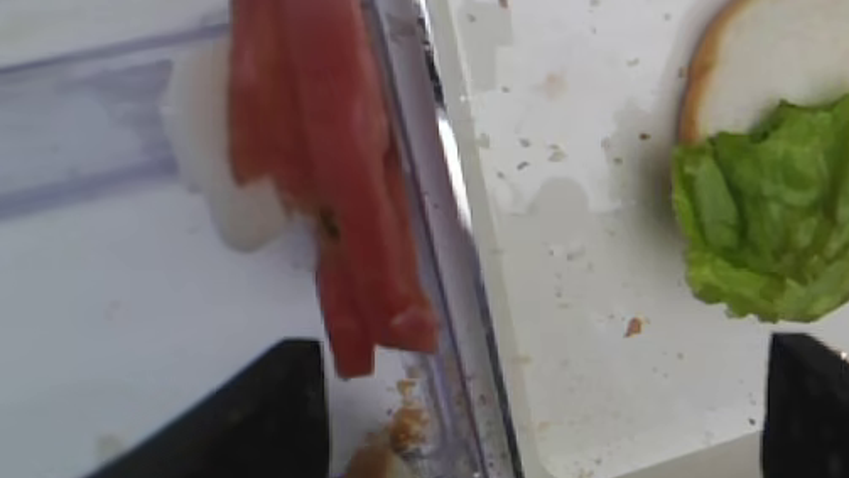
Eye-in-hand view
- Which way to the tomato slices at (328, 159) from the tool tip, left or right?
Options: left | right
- left
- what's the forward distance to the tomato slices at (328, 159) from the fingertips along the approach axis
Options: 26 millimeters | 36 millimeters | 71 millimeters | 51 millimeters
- 36 millimeters
